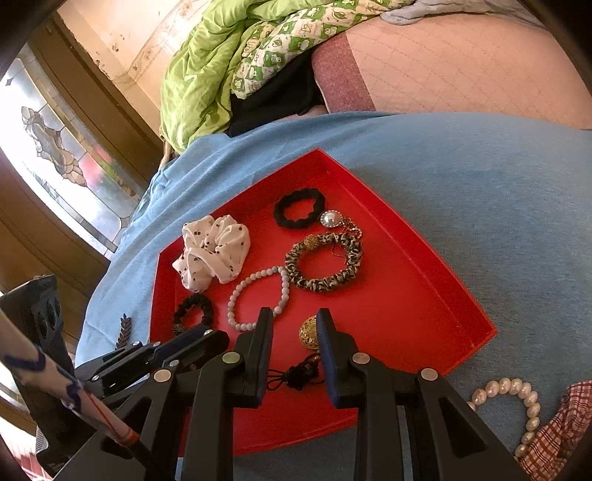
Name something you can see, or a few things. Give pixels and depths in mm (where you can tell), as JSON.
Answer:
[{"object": "pearl bracelet", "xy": [518, 403]}, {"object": "red tray", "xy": [426, 281], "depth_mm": 134}]

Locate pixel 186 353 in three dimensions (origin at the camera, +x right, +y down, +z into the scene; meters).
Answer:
(-0.071, 0.066, 0.132)

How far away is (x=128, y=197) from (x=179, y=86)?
0.619 m

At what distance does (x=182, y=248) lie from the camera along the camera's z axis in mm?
262

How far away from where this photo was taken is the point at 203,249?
0.204 metres

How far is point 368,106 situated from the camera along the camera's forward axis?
0.323 metres

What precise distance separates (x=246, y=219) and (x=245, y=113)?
1.166 feet

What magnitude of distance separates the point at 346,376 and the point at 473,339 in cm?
8.9

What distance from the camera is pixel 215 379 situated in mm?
64

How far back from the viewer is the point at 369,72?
272mm

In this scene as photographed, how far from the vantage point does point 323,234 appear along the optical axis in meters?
0.189

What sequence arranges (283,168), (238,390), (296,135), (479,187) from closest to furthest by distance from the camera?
(238,390) < (479,187) < (283,168) < (296,135)

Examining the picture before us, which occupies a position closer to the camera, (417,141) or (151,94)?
(417,141)

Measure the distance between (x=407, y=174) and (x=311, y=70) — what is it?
337 millimetres

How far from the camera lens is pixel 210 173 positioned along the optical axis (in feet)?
1.228

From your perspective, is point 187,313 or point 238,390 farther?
point 187,313

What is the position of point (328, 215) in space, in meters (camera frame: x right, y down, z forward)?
(0.033, -0.036, 0.200)

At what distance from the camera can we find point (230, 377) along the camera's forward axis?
7.1 cm
